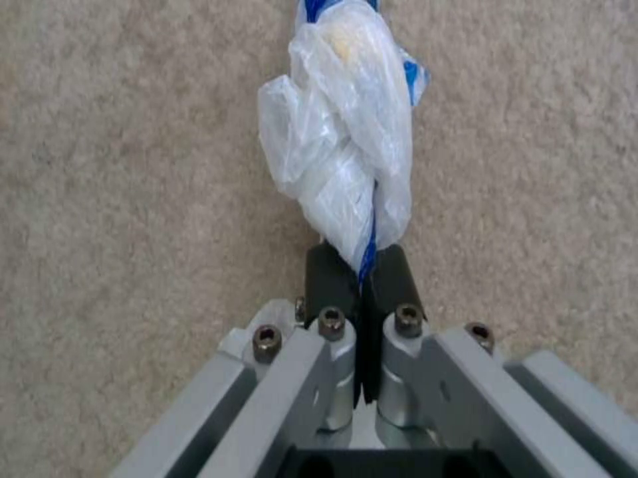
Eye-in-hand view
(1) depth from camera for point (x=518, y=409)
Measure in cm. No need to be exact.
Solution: 6
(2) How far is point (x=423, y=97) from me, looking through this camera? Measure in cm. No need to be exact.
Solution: 15
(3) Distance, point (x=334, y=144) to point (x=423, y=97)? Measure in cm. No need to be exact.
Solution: 7
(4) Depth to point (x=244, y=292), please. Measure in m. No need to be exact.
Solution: 0.14
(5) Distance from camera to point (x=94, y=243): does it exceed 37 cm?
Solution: No
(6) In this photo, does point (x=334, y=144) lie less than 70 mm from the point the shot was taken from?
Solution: No
